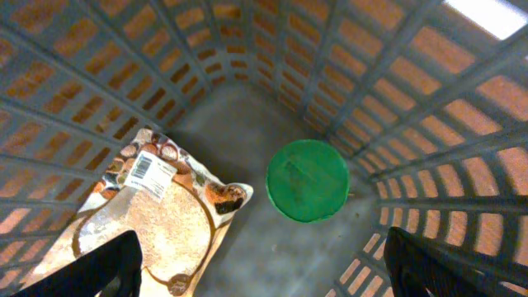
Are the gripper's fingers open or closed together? The gripper's fingers are open, with a gap between them.
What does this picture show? A grey slatted plastic basket seen from above, holding a round green object and a brown and cream printed packet, with dark gripper fingers at the bottom edge.
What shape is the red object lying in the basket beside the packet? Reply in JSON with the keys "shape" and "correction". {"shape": "round", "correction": "The object beside the packet is green, not red."}
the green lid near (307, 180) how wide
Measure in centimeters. 6.5
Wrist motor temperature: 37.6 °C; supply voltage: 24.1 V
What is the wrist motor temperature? The wrist motor temperature is 37.6 °C.
